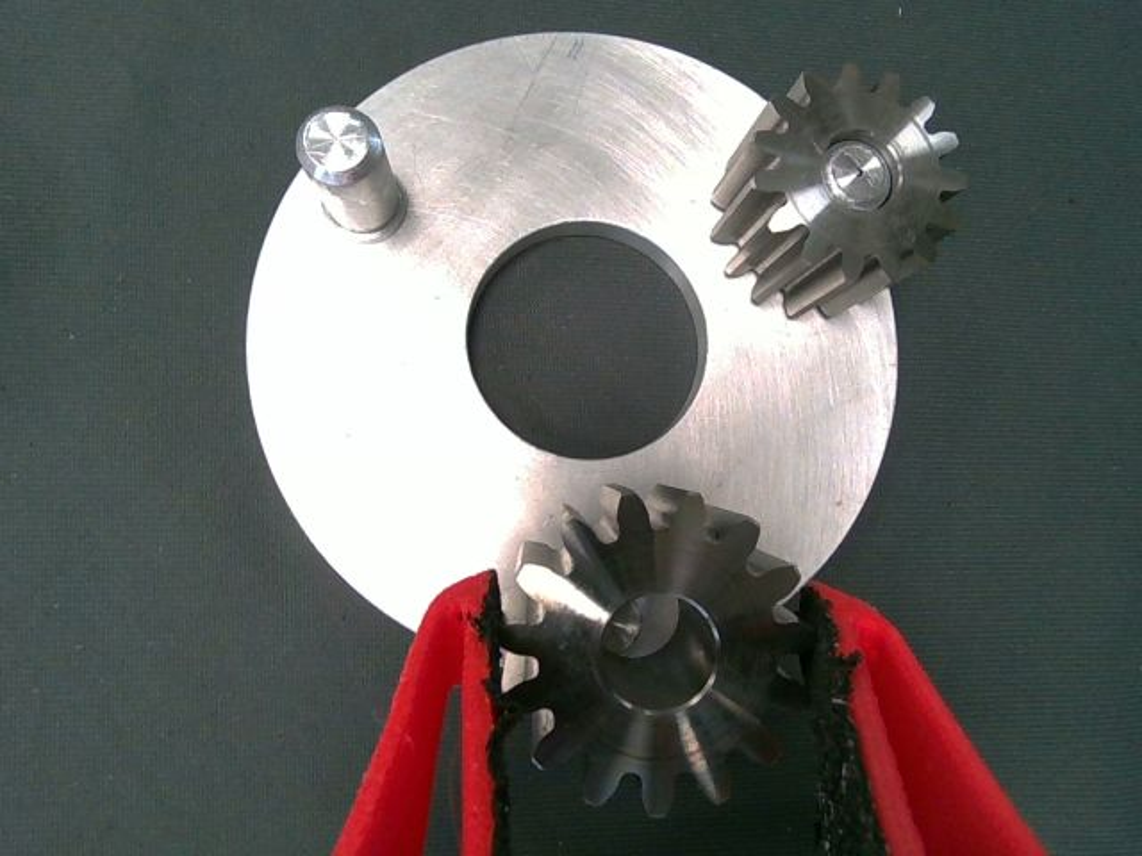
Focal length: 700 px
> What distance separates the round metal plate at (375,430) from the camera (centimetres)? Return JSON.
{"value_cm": 13.6}
